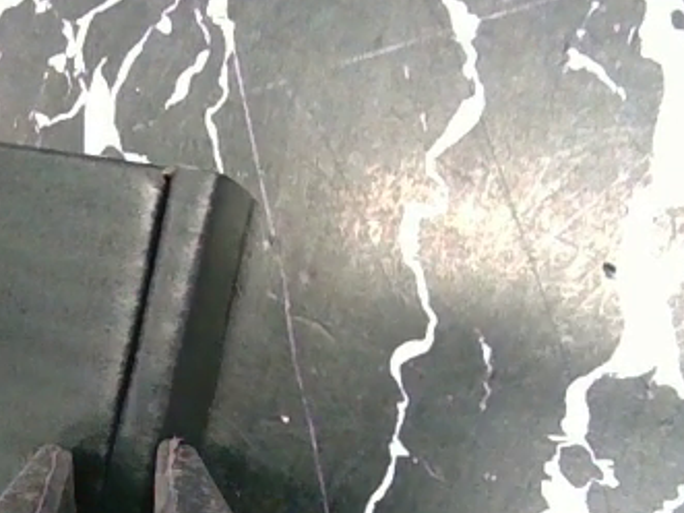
The real-world distance between the spot at (280,493) and the spot at (366,344) is approximately 3.2 cm.
The distance between the camera and the spot at (366,344) comes out to 16.4 cm.
The spot at (184,36) appears at a camera distance of 17.2 cm.
